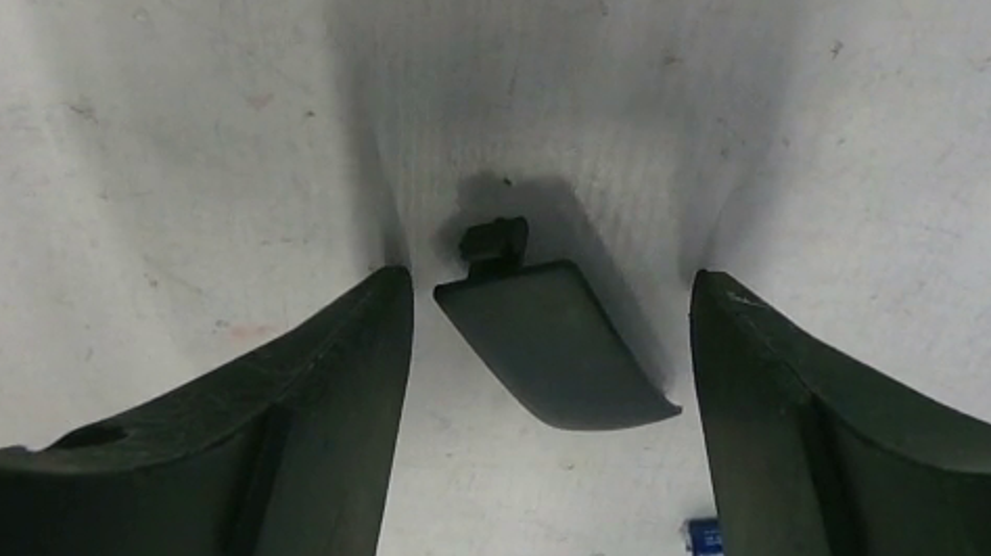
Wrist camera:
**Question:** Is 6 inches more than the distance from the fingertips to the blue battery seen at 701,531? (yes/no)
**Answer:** yes

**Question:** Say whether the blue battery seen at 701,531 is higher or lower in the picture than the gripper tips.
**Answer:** lower

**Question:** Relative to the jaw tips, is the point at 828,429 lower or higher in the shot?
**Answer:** lower

